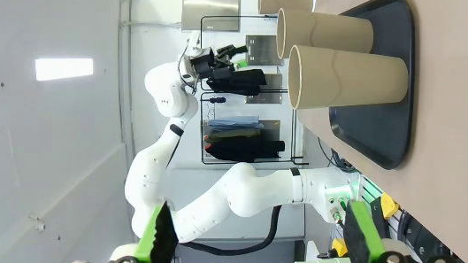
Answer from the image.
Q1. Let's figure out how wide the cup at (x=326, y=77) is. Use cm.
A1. 7.1

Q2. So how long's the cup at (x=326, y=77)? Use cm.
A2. 17.2

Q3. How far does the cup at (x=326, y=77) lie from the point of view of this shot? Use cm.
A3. 38.8

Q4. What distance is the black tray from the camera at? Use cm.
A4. 50.7

